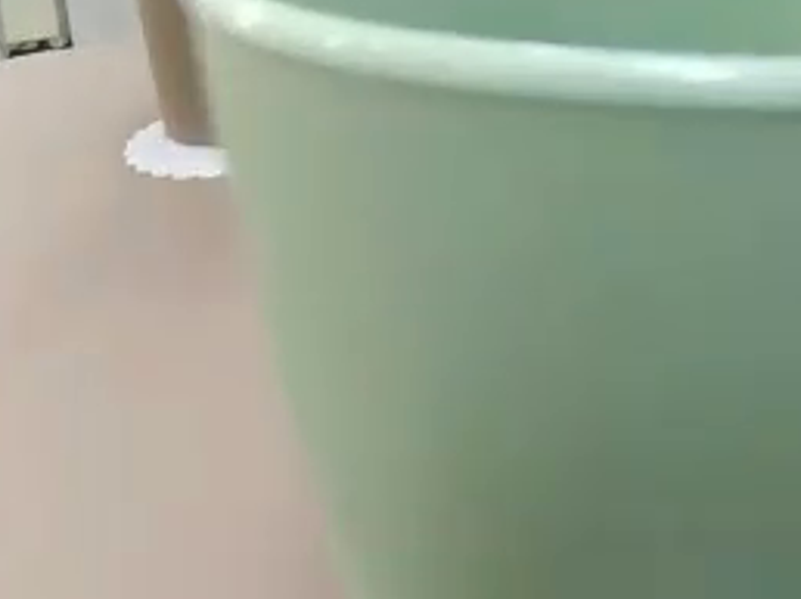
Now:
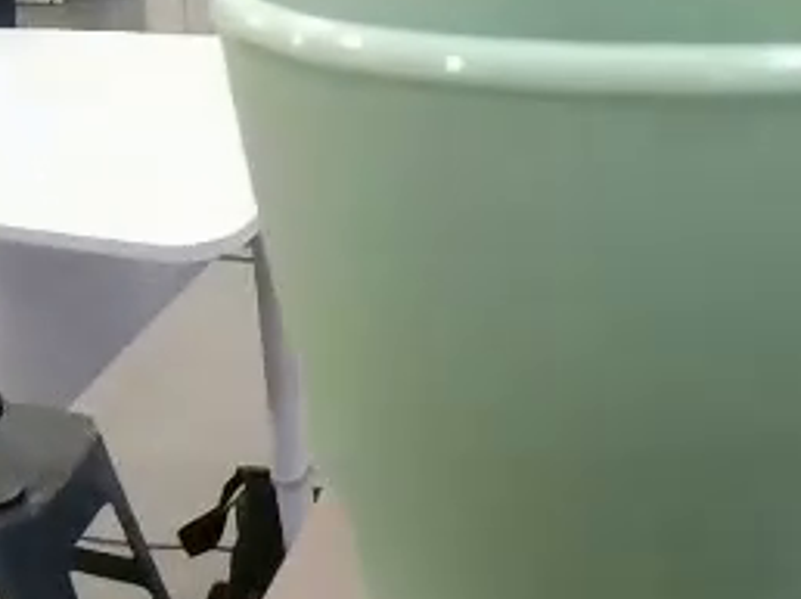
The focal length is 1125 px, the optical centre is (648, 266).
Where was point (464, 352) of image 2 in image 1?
moved
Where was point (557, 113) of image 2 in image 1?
moved
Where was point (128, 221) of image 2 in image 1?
out of view
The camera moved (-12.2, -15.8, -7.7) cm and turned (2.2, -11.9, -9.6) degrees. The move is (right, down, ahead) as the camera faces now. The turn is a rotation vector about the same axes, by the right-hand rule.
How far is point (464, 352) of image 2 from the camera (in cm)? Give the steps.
Same point in image 1: it moved, so can't triangulate
Estimated depth ~ 6.8 cm
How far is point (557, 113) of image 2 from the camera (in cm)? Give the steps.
Same point in image 1: it moved, so can't triangulate
Estimated depth ~ 6.0 cm
